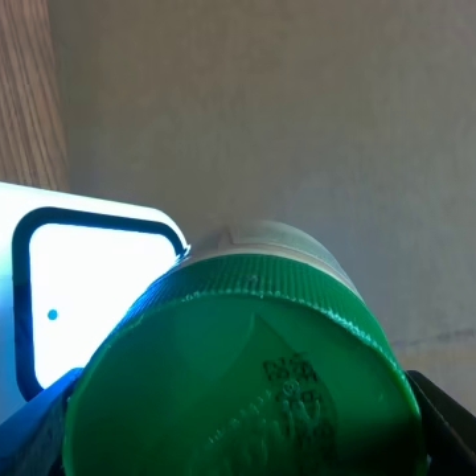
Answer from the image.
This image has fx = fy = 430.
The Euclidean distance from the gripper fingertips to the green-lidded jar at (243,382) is 3 centimeters.
